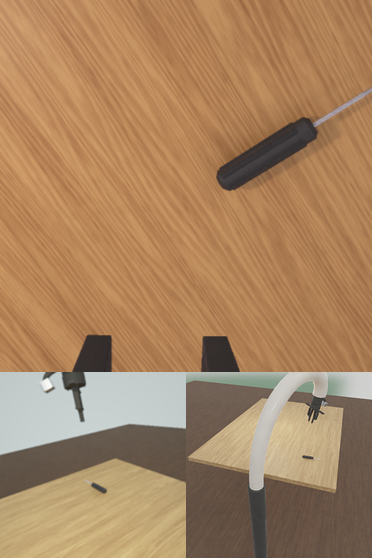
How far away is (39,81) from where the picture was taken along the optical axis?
0.32m

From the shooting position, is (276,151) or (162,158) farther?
(162,158)

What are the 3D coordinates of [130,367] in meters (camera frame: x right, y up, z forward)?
(-0.047, -0.153, 0.398)

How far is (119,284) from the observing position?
14.55 inches

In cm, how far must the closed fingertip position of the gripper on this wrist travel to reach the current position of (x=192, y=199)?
23.6

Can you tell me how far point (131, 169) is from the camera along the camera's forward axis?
0.33 metres

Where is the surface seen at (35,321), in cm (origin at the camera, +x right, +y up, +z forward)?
(-12.6, -11.3, 39.2)

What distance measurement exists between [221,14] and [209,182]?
110 millimetres

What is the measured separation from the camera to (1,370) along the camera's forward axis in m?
0.42

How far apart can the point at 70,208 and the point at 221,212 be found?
0.368ft

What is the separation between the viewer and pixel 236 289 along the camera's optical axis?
0.36m

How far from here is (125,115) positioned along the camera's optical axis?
1.051ft

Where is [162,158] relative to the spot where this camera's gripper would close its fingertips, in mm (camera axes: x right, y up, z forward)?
(-10, 56, 225)

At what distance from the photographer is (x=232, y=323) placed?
0.37 metres

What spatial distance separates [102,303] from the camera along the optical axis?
37.8 cm

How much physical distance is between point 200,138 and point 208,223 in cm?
6.3

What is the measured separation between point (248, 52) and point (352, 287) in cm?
18.4

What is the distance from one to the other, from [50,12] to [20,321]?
0.818 feet

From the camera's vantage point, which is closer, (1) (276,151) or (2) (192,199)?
(1) (276,151)

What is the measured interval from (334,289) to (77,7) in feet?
0.87

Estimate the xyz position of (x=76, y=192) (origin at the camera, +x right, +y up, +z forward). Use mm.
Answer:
(-80, -5, 345)

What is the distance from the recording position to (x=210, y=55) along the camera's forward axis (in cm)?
30.1
